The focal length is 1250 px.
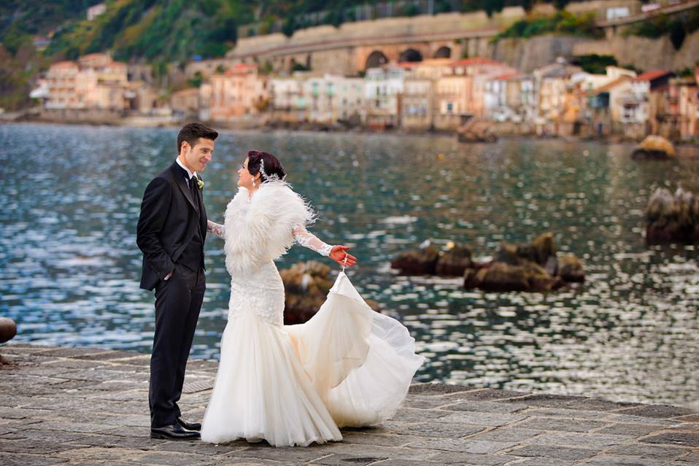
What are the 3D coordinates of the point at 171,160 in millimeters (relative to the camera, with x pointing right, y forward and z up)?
(-10831, 75688, 4430)

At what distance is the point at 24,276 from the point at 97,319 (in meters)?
6.60

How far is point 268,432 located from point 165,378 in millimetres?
638

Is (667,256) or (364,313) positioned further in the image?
(667,256)

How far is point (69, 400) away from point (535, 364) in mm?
11618

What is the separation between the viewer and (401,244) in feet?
111

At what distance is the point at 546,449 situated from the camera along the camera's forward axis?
6.44 m

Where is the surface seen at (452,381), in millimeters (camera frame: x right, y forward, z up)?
(1405, 16969, -2016)

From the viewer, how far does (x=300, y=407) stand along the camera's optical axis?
668 cm

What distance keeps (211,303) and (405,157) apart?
55528mm

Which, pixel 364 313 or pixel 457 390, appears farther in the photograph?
pixel 457 390

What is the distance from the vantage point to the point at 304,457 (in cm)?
630

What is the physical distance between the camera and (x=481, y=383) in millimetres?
16766

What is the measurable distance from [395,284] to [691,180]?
35.5m

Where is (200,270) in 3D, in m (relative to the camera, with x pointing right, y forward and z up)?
(-0.82, 6.86, -0.21)

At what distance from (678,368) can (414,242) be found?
1681 cm

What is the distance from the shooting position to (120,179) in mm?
61594

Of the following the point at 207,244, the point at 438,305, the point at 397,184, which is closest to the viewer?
the point at 438,305

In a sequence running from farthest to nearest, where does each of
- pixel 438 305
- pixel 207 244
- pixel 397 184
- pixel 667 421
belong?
pixel 397 184
pixel 207 244
pixel 438 305
pixel 667 421

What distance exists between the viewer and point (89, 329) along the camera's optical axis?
68.6ft

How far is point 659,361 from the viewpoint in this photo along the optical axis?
733 inches

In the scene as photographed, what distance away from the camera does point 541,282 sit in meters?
25.5

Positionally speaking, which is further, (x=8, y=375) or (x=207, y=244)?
(x=207, y=244)
